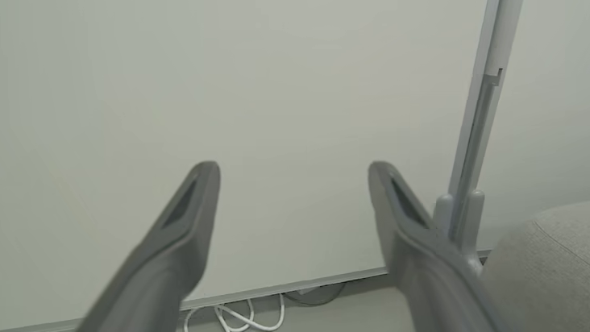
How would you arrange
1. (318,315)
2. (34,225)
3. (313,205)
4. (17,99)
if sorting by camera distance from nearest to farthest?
(17,99) → (34,225) → (313,205) → (318,315)

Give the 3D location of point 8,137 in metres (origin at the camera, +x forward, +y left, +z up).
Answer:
(0.548, 0.396, 0.040)

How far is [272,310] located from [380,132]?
43.0 centimetres

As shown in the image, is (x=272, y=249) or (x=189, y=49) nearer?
(x=189, y=49)

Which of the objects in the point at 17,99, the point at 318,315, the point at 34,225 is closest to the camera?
the point at 17,99

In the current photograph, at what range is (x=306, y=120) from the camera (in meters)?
0.66

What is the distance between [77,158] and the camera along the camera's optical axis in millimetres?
586

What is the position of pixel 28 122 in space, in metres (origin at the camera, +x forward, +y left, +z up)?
(0.548, 0.368, 0.060)

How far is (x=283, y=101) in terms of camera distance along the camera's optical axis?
2.093 ft

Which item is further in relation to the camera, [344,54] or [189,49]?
[344,54]

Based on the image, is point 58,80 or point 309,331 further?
point 309,331

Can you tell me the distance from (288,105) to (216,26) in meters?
0.17

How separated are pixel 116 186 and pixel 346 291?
54.2cm

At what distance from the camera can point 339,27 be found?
0.61 metres

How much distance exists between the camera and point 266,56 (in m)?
0.60

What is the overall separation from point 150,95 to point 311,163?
0.29 metres

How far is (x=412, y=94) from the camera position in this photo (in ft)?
2.30

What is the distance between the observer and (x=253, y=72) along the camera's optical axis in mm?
606

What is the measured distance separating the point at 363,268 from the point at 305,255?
144 millimetres

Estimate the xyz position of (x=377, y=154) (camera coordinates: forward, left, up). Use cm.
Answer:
(73.1, -15.5, 2.2)

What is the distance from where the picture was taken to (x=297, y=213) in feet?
2.41

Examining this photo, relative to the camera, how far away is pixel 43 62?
52.3 cm

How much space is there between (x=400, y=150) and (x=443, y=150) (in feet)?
0.33
